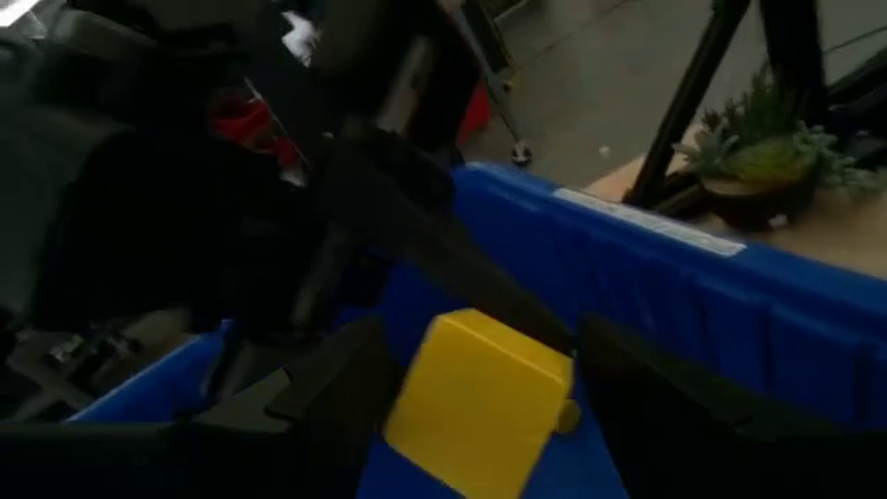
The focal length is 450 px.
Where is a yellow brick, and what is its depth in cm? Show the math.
Location: (473, 422)
Opposite edges: (410, 373), (546, 441)
Size in pixels = sqrt((546 - 410)^2 + (441 - 373)^2) = 152 px
True size: about 3.5 cm
Depth = focal length * true size / size in pixels = 450 * 3.5 / 152 = 10.4 cm
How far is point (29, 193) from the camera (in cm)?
10.2
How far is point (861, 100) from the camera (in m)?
0.451
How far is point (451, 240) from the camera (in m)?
0.131
